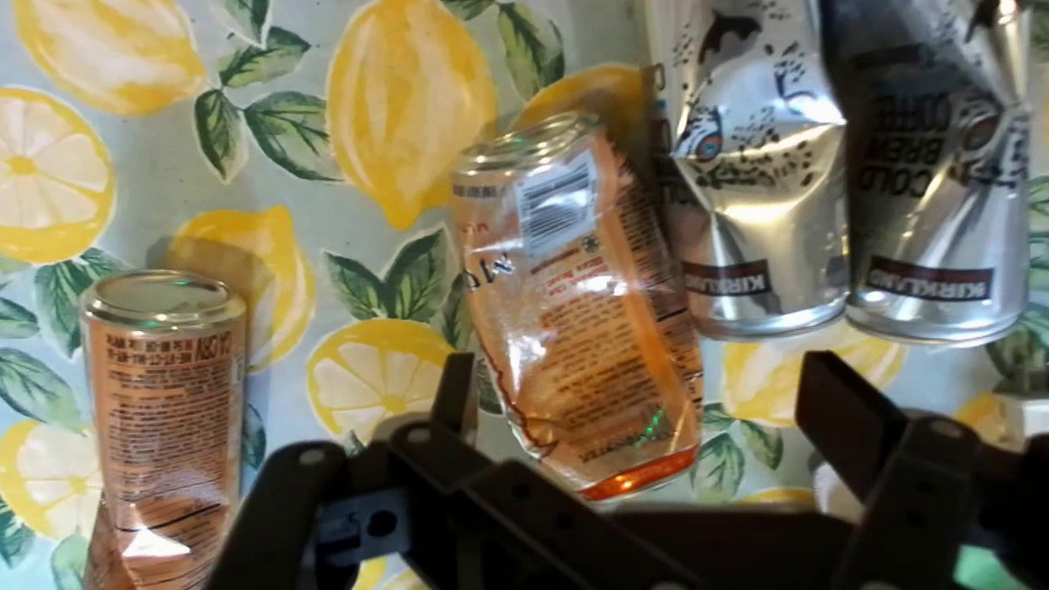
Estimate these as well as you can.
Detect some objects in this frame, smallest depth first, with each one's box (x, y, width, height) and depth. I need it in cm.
- crushed silver can: [828, 0, 201, 346]; 18.7 cm
- crushed silver can: [646, 0, 203, 340]; 19.4 cm

